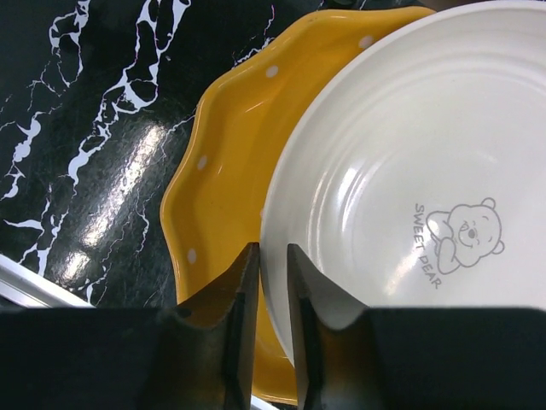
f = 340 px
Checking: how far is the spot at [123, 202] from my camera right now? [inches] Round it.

approx. 8 inches

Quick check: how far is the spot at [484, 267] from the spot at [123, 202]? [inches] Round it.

approx. 8 inches

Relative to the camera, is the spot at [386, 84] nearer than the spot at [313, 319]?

no

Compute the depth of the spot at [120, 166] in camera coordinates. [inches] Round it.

approx. 8 inches

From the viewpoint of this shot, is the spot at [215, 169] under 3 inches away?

no

